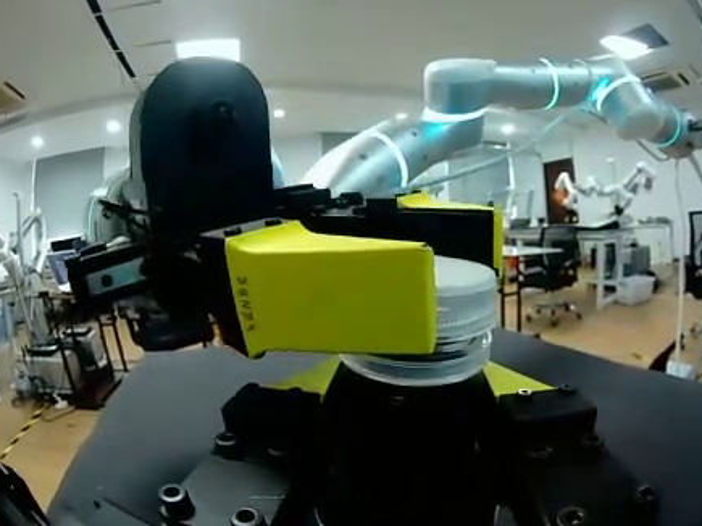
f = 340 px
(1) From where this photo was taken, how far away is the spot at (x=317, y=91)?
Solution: about 126.7 in
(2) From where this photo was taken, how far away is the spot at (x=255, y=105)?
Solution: about 6.7 in
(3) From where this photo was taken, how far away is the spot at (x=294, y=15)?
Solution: about 73.7 in
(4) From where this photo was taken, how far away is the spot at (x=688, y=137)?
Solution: about 19.2 in
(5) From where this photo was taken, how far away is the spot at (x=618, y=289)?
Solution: about 119.6 in
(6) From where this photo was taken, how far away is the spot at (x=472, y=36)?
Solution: about 85.5 in
